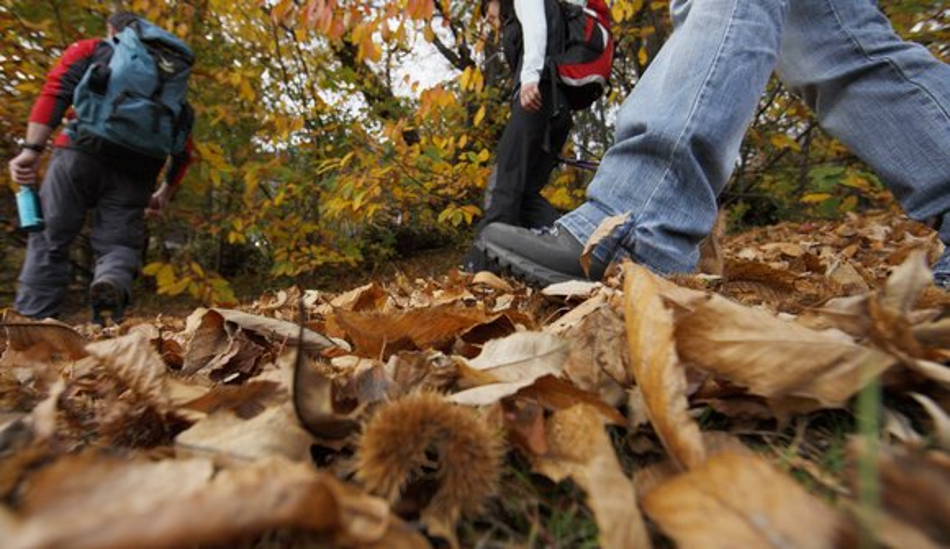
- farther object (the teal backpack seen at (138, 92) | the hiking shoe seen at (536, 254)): the teal backpack
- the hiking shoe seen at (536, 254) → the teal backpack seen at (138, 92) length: 181.7 centimetres
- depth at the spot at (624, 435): 51.6 centimetres
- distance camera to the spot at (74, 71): 220.4 centimetres
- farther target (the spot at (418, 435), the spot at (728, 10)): the spot at (728, 10)
